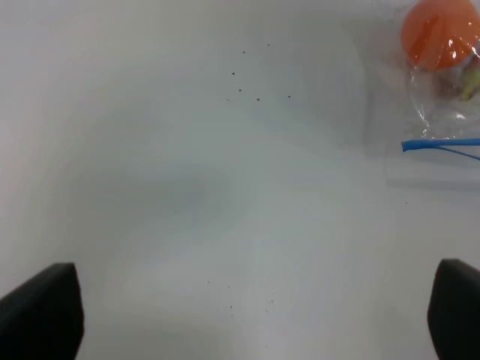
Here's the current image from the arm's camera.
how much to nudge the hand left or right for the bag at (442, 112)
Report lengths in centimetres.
right: 20.4cm

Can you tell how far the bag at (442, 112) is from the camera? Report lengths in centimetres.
approximately 47.5cm

